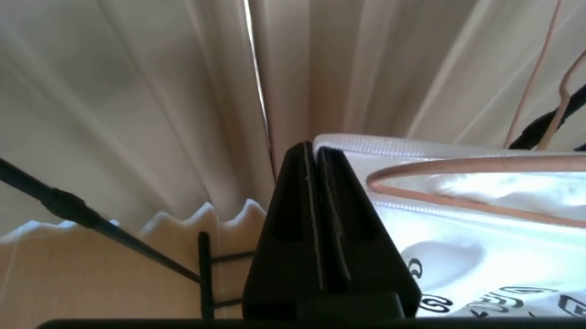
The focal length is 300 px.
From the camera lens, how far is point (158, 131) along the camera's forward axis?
0.762m

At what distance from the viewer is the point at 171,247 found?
117.3 centimetres

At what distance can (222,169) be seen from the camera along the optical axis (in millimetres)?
977

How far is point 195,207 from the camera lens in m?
1.205

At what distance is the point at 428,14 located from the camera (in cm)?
54.5

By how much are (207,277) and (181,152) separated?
0.510 meters

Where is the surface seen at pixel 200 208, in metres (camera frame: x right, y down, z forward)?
(-0.369, 0.186, 1.244)

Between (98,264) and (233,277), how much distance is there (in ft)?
1.718

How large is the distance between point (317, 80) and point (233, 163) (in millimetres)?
428

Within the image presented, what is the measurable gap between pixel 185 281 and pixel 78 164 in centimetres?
55.8

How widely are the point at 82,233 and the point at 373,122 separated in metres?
1.206

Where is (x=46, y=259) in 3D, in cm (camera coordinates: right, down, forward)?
(-94.6, 37.1, 114.7)

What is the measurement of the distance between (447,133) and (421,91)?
29.7 centimetres

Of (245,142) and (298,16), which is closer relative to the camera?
(298,16)

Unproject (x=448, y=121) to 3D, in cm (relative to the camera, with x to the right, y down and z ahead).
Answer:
(48.3, -13.2, 89.1)

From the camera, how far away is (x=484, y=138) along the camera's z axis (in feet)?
3.412

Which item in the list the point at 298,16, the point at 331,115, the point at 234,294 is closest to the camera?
the point at 298,16

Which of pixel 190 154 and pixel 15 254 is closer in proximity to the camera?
pixel 190 154

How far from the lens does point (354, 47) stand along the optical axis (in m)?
0.577

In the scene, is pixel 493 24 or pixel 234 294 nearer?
pixel 493 24

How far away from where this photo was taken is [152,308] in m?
1.049

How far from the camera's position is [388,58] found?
635 millimetres

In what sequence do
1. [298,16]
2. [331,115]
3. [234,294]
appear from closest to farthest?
[298,16]
[331,115]
[234,294]
